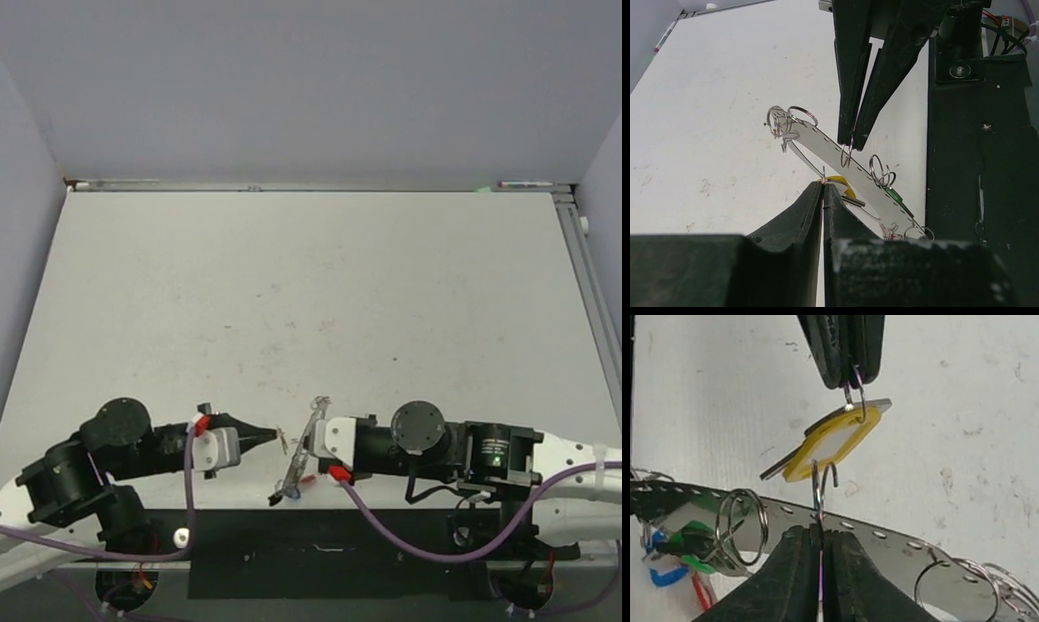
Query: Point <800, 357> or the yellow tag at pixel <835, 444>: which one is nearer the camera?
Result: The yellow tag at pixel <835, 444>.
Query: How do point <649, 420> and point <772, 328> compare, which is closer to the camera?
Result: Point <649, 420>.
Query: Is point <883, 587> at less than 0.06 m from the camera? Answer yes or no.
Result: No.
